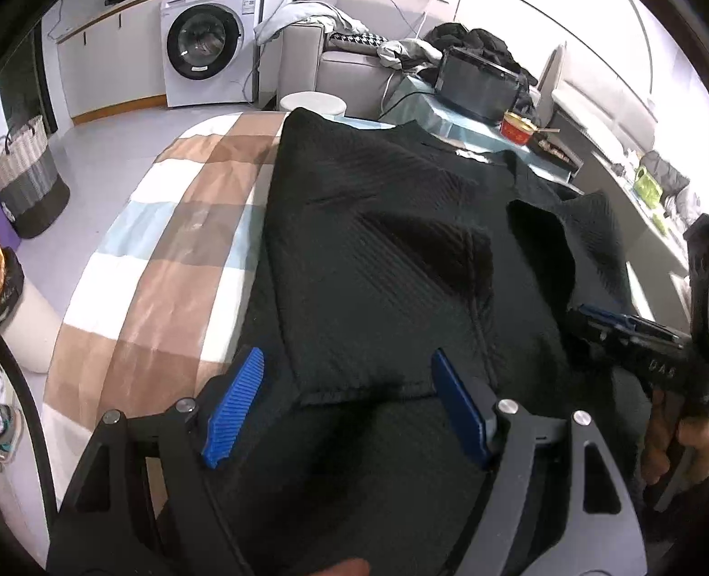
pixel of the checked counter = (173, 245)
